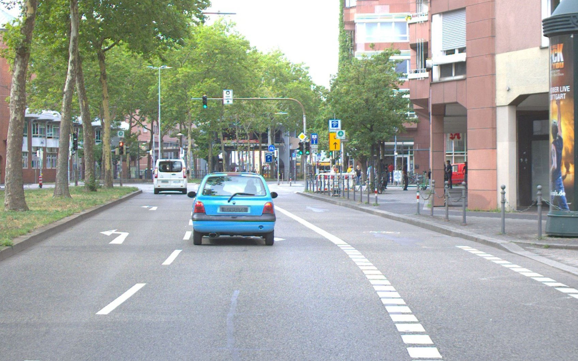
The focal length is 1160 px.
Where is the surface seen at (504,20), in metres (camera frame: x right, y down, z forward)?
(6.35, -4.71, 34.49)

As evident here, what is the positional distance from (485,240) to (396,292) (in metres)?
10.5

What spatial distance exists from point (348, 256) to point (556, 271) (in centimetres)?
351

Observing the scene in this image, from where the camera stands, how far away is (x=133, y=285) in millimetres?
14726

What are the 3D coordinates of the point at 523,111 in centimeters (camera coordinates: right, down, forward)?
(684, -200, 3410)

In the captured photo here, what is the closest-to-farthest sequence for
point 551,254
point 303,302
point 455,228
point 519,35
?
point 303,302, point 551,254, point 455,228, point 519,35

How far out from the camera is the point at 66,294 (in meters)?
13.6

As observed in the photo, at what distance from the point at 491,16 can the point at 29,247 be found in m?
19.3

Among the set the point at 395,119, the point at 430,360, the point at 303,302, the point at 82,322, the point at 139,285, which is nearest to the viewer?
the point at 430,360

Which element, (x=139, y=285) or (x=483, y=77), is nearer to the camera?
(x=139, y=285)

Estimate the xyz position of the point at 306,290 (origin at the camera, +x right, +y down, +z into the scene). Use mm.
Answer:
(213, 1360, 14441)

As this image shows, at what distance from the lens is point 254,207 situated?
69.6 ft

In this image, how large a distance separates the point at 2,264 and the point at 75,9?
32824mm

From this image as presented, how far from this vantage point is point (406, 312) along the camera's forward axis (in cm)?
1221

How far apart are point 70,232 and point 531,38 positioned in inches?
598

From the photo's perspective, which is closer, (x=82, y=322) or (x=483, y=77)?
(x=82, y=322)

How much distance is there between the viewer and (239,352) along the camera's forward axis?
31.7ft

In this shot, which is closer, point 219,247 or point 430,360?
point 430,360

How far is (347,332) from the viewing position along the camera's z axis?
10.9m

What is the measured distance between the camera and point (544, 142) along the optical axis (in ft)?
123

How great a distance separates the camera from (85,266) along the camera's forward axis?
685 inches

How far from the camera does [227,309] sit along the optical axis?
40.7ft

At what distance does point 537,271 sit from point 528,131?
2282cm
